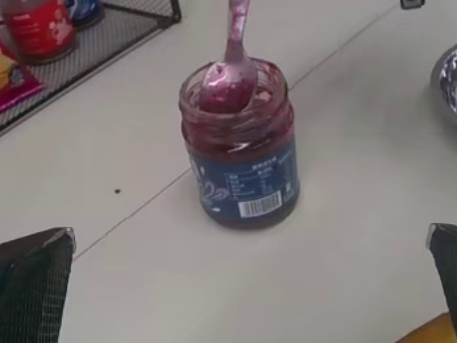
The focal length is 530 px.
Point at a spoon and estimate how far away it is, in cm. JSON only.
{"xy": [229, 83], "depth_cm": 25.8}
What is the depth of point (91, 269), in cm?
29.9
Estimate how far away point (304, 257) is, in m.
0.279
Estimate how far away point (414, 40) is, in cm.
41.6
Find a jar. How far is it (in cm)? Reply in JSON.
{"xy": [241, 152], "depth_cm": 25.8}
